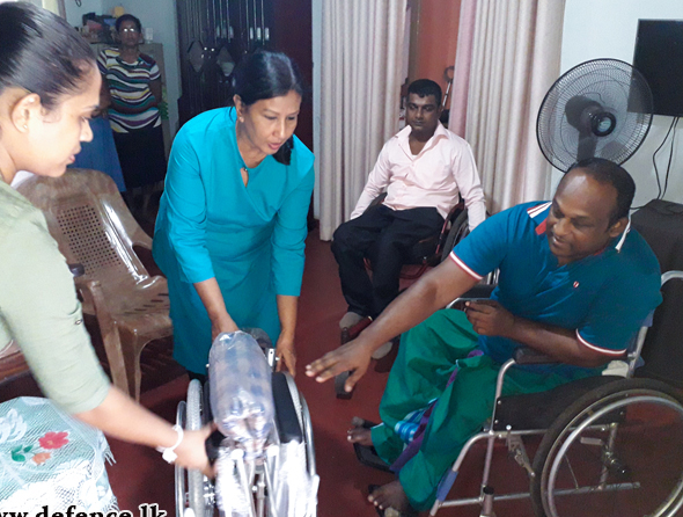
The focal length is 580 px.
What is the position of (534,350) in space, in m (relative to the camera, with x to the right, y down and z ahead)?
(0.49, 0.23, 1.50)

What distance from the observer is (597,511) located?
1.86 meters

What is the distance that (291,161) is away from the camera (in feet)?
5.20

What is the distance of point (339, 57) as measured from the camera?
3860 mm

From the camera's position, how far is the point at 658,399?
144 centimetres

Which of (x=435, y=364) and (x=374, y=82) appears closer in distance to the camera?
(x=435, y=364)

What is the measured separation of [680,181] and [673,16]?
73 centimetres

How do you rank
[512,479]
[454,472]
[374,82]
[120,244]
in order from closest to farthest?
[454,472] < [512,479] < [120,244] < [374,82]

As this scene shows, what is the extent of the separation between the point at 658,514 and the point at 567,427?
0.54 meters

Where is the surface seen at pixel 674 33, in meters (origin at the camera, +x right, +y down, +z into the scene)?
(1.37, -0.93, 2.40)

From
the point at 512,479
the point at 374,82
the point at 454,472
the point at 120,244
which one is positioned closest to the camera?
the point at 454,472

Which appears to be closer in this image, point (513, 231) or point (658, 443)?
point (513, 231)

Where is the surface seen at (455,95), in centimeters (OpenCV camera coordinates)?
(66, -94, 336)

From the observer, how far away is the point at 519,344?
1677mm

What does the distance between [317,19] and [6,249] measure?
3.79m

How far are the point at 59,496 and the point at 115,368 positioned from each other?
0.90 meters

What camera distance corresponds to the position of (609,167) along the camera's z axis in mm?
1488

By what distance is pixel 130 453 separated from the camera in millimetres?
2094

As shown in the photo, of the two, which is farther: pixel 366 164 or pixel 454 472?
pixel 366 164

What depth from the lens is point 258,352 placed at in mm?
1160

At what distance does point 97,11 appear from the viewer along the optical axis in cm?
524

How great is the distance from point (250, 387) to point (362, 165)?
306cm

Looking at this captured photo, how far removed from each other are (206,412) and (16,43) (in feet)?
2.29
